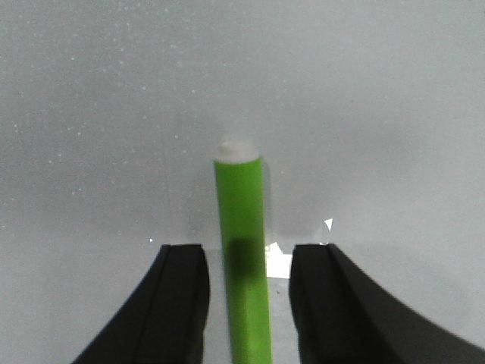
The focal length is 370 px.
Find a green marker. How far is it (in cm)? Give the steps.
Position in the image: (245, 251)
Edge pixels: (222, 254), (264, 251)
Apparent size = √((264 − 222)² + (254 − 251)²) = 42 px
Real size ≈ 1.5 cm
Depth = focal length × real size ÷ apparent size = 370 × 1.5 ÷ 42 = 13.2 cm
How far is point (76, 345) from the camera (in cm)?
14.8
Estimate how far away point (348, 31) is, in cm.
12.4
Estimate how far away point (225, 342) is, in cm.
15.0
